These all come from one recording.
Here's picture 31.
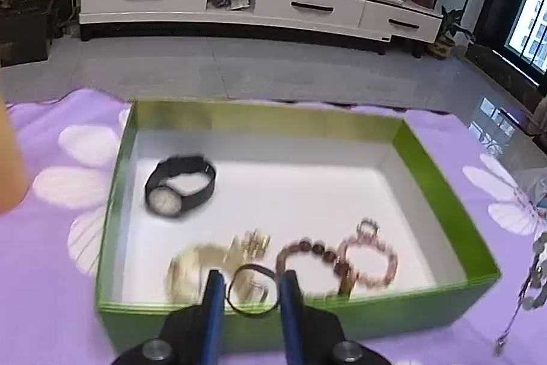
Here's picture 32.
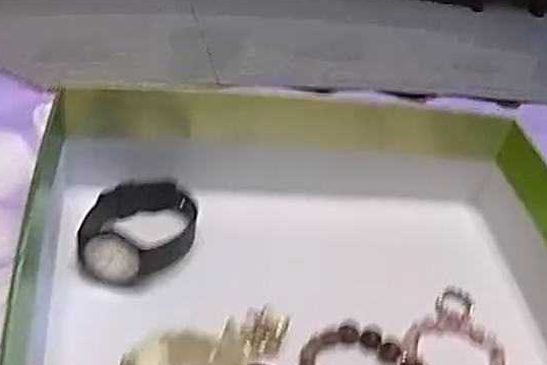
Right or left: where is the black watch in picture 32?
Left.

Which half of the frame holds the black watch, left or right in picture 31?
Left.

